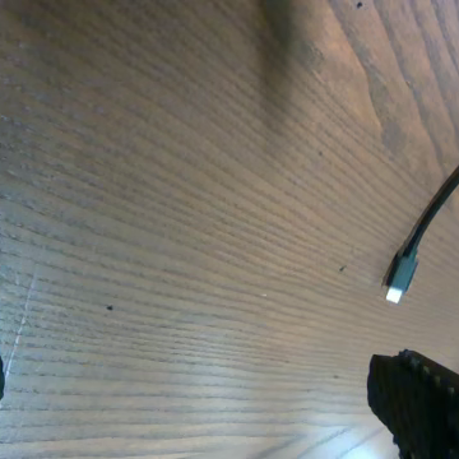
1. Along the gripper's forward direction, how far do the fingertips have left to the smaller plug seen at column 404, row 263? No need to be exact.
14 cm along the approach axis.
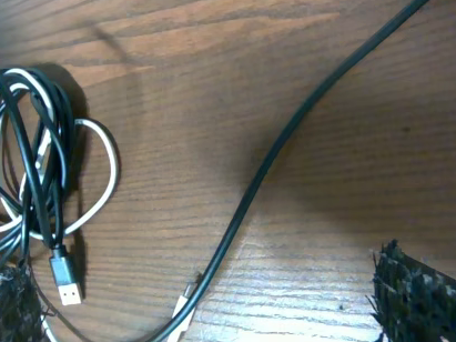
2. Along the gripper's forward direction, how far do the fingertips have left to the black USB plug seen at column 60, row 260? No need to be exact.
9 cm along the approach axis.
